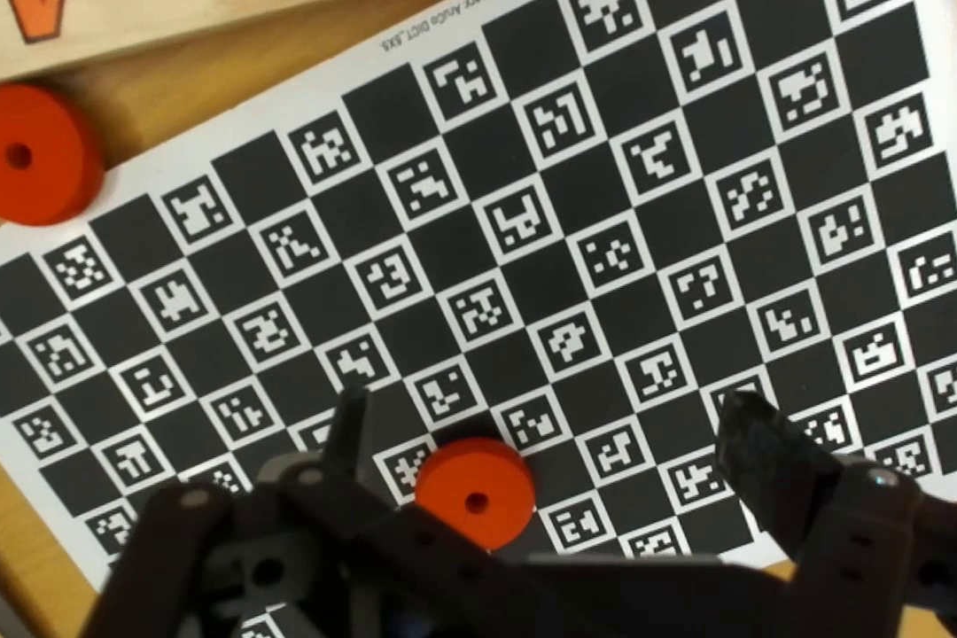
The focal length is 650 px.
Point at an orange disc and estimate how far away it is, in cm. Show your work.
Pixel: (29, 156)
Opposite edges: (30, 86), (30, 224)
Apparent size = 224 - 86 = 138 px
True size ~ 3.5 cm
Depth = focal length * true size / apparent size = 650 * 3.5 / 138 = 16.5 cm
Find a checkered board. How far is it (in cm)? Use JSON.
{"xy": [585, 211], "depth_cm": 17.9}
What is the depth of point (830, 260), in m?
0.182
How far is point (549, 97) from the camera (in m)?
0.170
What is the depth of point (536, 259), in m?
0.183
